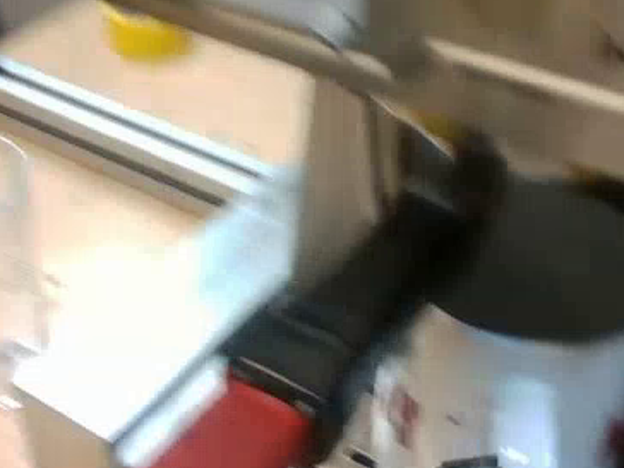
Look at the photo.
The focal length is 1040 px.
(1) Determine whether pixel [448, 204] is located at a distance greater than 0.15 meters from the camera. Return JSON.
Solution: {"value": true}
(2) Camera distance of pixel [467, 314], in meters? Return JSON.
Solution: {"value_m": 0.29}
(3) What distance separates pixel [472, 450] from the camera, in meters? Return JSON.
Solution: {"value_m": 0.31}
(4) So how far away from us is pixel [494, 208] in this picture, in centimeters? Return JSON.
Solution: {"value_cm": 28}
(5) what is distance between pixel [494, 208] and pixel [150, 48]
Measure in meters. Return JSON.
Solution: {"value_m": 0.47}
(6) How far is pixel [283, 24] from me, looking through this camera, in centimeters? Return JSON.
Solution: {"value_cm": 24}
